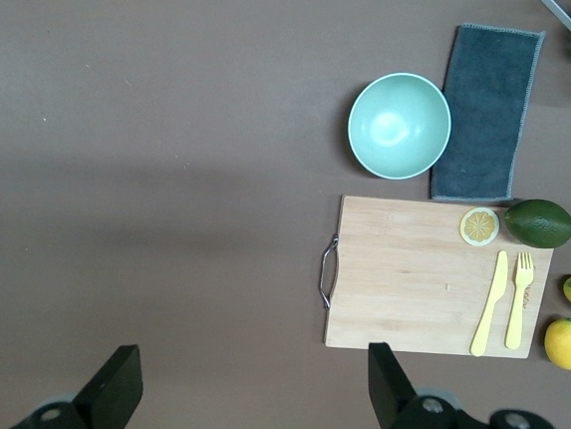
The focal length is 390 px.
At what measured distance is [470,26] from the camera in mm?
512

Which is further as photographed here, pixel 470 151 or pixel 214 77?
pixel 470 151

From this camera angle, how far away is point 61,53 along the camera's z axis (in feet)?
1.642

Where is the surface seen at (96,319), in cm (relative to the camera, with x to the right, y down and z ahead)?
(-28.8, 16.0, 58.1)

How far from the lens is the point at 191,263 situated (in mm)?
569

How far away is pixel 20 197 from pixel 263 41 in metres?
0.404

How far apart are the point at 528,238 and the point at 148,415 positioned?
0.630 metres

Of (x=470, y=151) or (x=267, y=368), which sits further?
(x=267, y=368)

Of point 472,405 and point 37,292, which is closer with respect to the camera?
point 37,292

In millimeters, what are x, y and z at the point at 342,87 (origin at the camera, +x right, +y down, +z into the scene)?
(78, -175, 526)

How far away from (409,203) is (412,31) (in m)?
0.234

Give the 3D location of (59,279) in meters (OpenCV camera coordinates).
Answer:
(-0.335, 0.097, 0.565)

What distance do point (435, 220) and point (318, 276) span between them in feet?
0.624

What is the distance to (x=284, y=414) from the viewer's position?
62.9 centimetres

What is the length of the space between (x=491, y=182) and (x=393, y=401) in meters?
0.531

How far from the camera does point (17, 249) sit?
1.814 feet

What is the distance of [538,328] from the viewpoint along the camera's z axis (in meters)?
0.616

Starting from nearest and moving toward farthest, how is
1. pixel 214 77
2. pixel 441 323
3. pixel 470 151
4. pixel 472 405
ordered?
1. pixel 214 77
2. pixel 470 151
3. pixel 441 323
4. pixel 472 405

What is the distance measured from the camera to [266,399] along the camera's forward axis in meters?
0.622

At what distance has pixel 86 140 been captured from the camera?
0.525m

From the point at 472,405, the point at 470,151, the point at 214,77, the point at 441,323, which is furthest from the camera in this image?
the point at 472,405

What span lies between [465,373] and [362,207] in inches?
13.03

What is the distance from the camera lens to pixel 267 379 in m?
0.615
